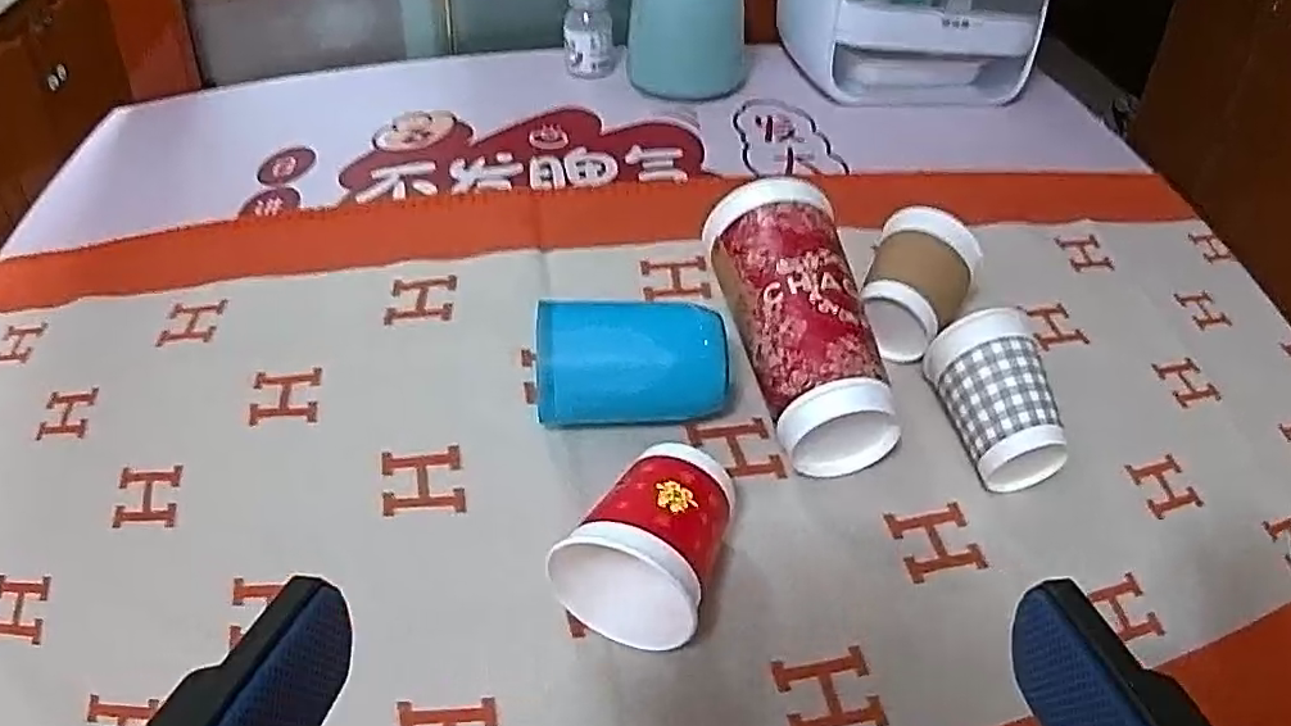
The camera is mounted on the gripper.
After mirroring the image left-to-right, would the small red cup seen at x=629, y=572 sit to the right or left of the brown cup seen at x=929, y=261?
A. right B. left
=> A
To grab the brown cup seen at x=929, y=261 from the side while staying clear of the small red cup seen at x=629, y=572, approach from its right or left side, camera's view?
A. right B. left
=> A
